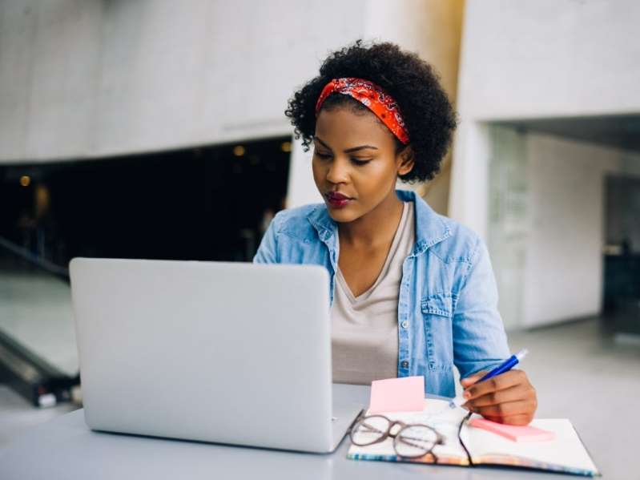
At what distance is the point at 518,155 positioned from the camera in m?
7.03

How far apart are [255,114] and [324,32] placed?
4.03 feet

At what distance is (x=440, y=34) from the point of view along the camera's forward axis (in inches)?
267

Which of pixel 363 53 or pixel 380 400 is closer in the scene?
pixel 380 400

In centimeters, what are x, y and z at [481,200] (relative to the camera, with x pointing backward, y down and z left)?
(-634, -44, -182)

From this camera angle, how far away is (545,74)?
5516 millimetres

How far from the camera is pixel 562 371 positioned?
17.5 feet

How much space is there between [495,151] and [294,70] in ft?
8.14

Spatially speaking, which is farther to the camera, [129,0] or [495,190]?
[129,0]

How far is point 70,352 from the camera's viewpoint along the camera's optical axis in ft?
17.0

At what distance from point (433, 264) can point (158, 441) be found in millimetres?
850

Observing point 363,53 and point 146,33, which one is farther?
point 146,33

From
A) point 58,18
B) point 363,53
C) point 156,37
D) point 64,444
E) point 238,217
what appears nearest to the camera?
point 64,444

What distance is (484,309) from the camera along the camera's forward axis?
1454mm

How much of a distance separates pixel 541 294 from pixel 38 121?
882cm

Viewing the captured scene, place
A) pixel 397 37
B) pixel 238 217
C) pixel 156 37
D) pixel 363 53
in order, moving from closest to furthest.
pixel 363 53 < pixel 397 37 < pixel 156 37 < pixel 238 217

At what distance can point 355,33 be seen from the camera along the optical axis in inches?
223

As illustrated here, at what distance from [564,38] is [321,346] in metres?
5.60

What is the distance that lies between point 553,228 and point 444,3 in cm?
344

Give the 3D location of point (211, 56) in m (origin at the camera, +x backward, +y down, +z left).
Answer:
(-6.97, -2.27, 1.34)

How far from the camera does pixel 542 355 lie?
5.98m

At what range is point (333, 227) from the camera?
1.65m

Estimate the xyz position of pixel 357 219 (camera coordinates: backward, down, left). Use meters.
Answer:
(-1.61, -0.06, -0.11)
